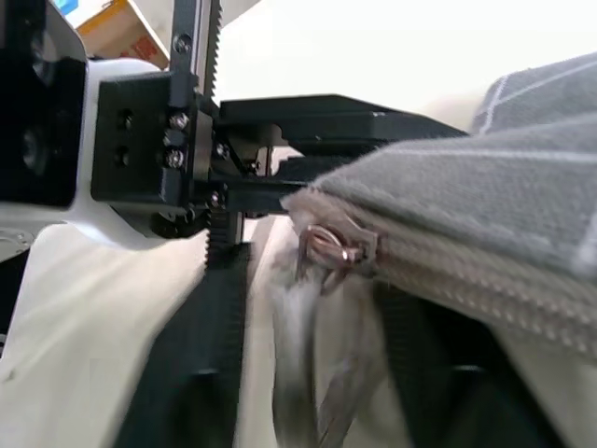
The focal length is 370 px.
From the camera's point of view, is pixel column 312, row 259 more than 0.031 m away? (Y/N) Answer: Y
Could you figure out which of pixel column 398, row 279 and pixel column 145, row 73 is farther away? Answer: pixel column 145, row 73
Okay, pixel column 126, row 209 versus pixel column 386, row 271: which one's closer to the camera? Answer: pixel column 386, row 271
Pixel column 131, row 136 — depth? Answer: 0.09 m
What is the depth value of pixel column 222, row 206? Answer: 0.10 m
